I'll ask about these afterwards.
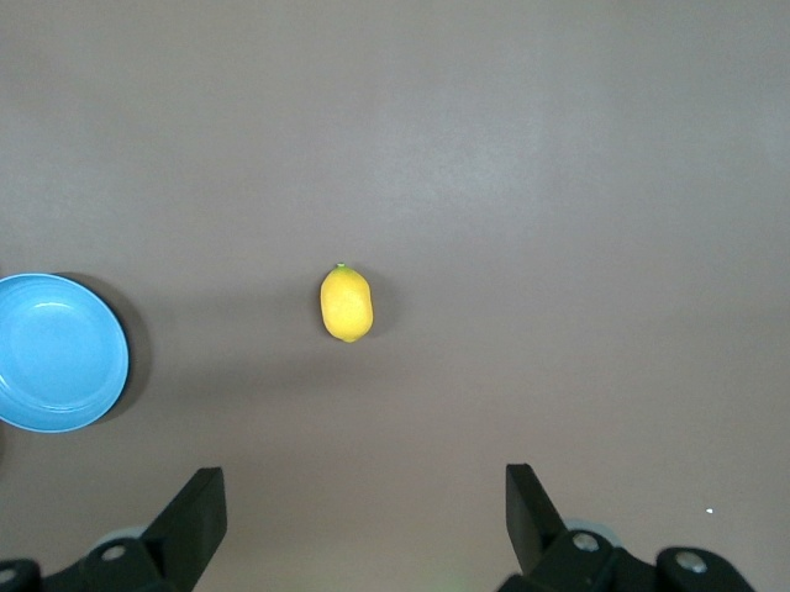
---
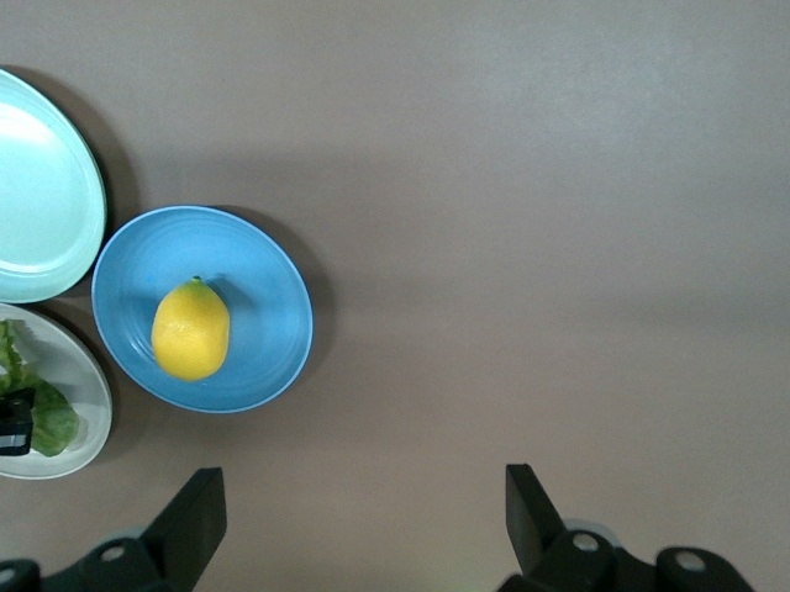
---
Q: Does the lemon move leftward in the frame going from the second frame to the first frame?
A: no
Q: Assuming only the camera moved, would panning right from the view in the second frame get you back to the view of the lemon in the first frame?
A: no
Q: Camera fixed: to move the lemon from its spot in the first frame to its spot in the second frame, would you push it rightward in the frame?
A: no
